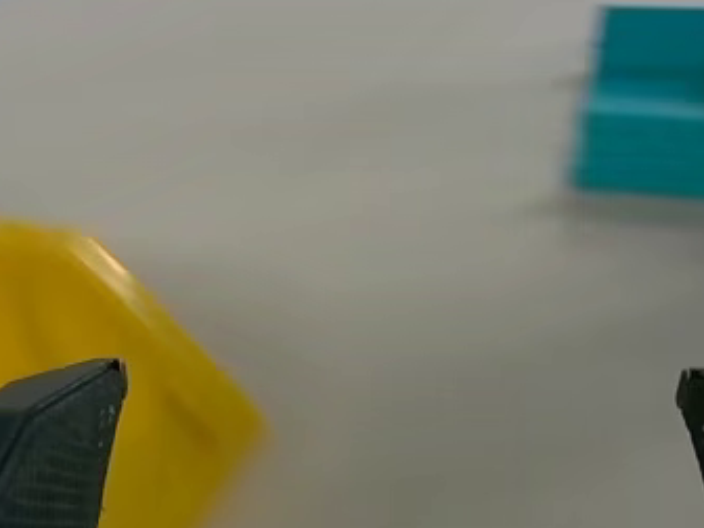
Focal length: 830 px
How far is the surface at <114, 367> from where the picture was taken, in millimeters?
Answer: 101 millimeters.
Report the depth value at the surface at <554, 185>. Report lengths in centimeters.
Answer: 38.3 centimeters.
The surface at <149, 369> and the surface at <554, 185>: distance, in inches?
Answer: 9.5 inches.
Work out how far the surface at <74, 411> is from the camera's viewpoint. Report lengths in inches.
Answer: 3.3 inches.
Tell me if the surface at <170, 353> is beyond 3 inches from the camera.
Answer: Yes.
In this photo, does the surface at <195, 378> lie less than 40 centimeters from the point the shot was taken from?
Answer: Yes.
